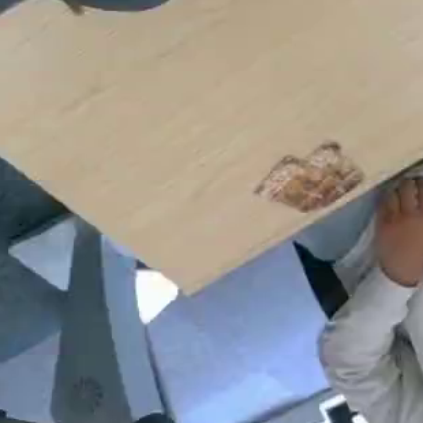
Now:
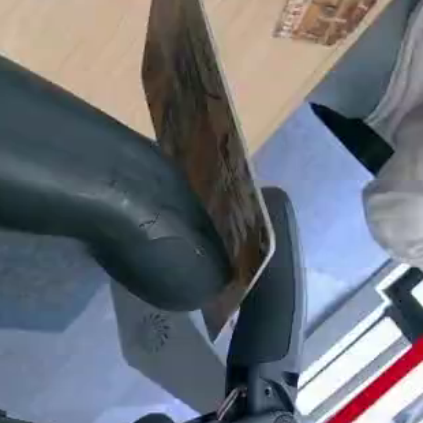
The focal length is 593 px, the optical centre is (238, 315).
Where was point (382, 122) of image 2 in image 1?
[346, 270]
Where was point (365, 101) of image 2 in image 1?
[335, 250]
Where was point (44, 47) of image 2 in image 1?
[43, 156]
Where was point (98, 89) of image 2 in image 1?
[84, 198]
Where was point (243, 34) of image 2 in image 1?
[227, 186]
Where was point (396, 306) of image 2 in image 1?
out of view
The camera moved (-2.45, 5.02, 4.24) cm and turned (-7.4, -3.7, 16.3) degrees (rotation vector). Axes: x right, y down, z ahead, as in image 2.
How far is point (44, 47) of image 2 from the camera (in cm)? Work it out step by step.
In image 1: (43, 156)
Lens distortion: small
With the camera's turn undone = (43, 156) rotated by (7.4, 3.7, -16.3) degrees = (30, 134)
Parallax in y = 134 - 47 = 87 px
Pixels from centre = 134 - 315 = -181 px
Depth = (focal length * move down - pixels from centre * move ahead) / parallax = (593 * 5.02 - (-181) * 4.24) / 87 = (2976.86 - (-767.44)) / 87 = 3744.3 / 87 = 43.0 cm
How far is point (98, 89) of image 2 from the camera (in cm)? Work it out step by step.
In image 1: (84, 198)
Lens distortion: small
With the camera's turn undone = (84, 198) rotated by (7.4, 3.7, -16.3) degrees = (82, 164)
Parallax in y = 164 - 89 = 75 px
Pixels from centre = 164 - 315 = -151 px
Depth = (focal length * move down - pixels from centre * move ahead) / parallax = (593 * 5.02 - (-151) * 4.24) / 75 = (2976.86 - (-640.24)) / 75 = 3617.1 / 75 = 48.2 cm
